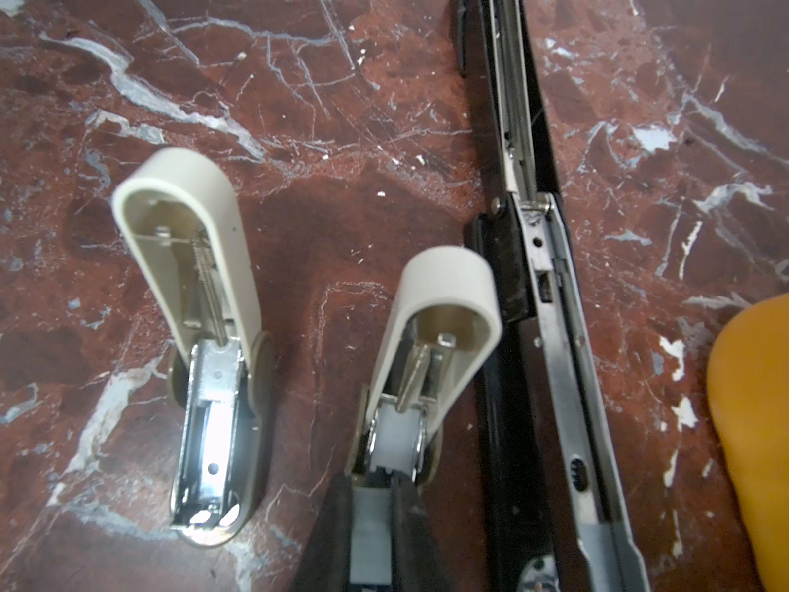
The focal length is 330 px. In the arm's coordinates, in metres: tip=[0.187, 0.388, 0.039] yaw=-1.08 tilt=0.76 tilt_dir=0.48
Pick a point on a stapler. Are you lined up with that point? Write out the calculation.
Stapler: at (177, 216)
Going straight down, the gripper lands at: (363, 488)
Error right in the picture ≈ -0.041 m
Error up in the picture ≈ 0.059 m
Picture right, in the arm's axes = (cos(yaw), sin(yaw)) = (cos(-1.08), sin(-1.08)) = (0.471, -0.882)
Picture up, in the arm's axes = (-sin(yaw), cos(yaw)) = (0.882, 0.471)
Move = error right * picture right + error up * picture up = -0.041 * (0.471, -0.882) + 0.059 * (0.882, 0.471) = (0.033, 0.064) m
Target = tip + move = (0.187, 0.388) + (0.033, 0.064) = (0.220, 0.452) m
Length of the move = sqrt(0.033^2 + 0.064^2) = 0.072 m
Lined up (within 0.02 m)? 0.072 >= 0.02, so no
